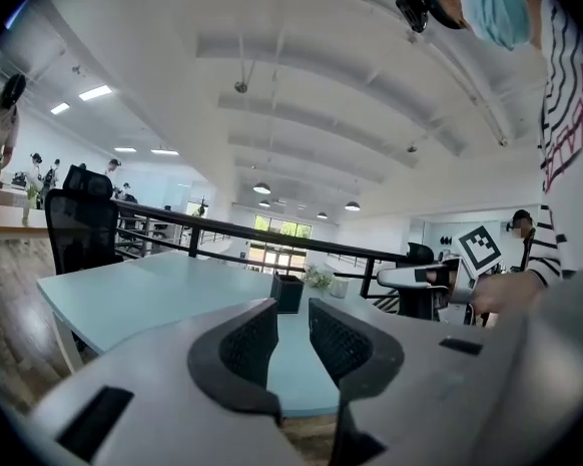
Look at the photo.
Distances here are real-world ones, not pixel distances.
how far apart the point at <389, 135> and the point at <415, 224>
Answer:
Roughly 3.68 metres.
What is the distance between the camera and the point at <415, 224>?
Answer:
Roughly 4.88 metres.
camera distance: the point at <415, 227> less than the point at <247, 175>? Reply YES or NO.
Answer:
YES.
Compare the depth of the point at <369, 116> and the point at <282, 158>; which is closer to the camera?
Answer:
The point at <369, 116>.
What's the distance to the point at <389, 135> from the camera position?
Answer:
Roughly 3.08 metres.
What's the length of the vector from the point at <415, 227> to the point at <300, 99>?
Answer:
Roughly 5.86 metres.
